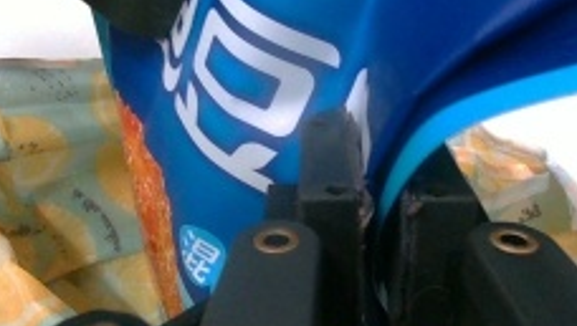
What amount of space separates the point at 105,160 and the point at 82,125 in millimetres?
23

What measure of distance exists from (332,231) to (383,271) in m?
0.016

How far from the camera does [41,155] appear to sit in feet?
0.679

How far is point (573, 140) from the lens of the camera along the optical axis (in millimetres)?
298

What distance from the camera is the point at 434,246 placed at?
0.078 metres

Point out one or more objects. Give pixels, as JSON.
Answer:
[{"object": "blue bag", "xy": [304, 18]}]

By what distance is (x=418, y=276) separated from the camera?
0.080 m

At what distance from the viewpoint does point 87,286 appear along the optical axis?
221 millimetres

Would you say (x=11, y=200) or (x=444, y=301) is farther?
(x=11, y=200)

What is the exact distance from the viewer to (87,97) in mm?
212

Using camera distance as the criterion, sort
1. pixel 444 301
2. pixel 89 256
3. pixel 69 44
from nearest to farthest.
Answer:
1. pixel 444 301
2. pixel 89 256
3. pixel 69 44

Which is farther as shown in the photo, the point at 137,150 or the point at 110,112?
the point at 110,112

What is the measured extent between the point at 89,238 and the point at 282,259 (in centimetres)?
18.2

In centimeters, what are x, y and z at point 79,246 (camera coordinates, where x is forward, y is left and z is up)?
(22.5, 8.3, -3.3)

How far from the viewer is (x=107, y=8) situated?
130 mm

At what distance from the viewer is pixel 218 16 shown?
0.389 feet

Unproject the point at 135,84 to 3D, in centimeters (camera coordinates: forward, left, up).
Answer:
(14.8, 4.1, 2.1)

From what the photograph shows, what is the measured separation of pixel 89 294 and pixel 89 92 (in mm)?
78
